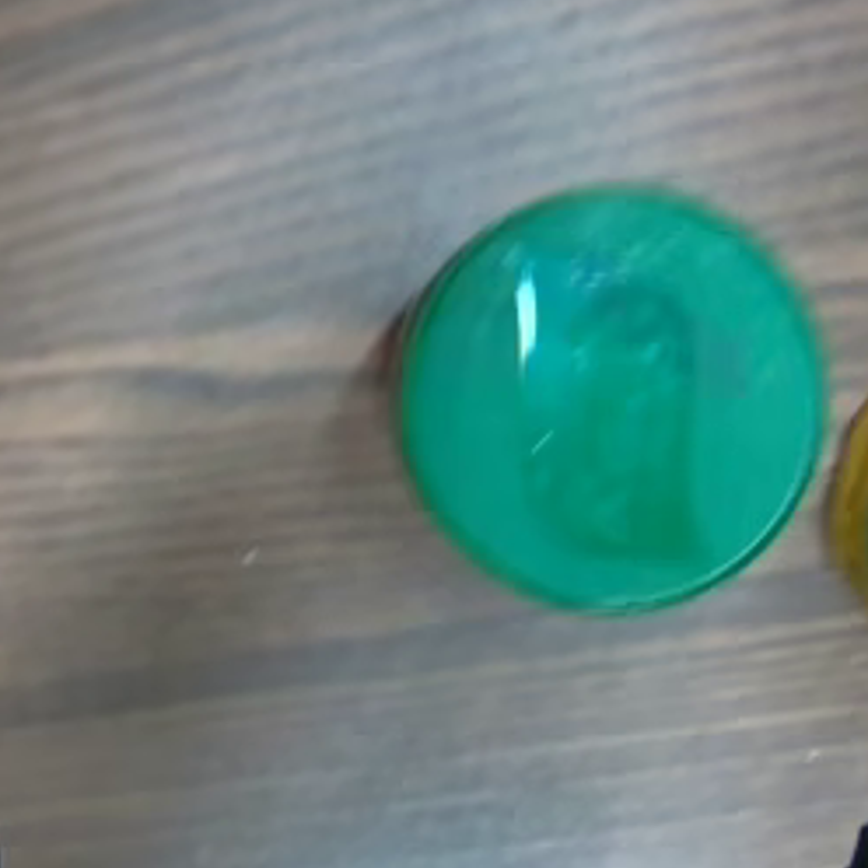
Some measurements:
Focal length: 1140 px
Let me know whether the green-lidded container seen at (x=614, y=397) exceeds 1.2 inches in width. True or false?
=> True.
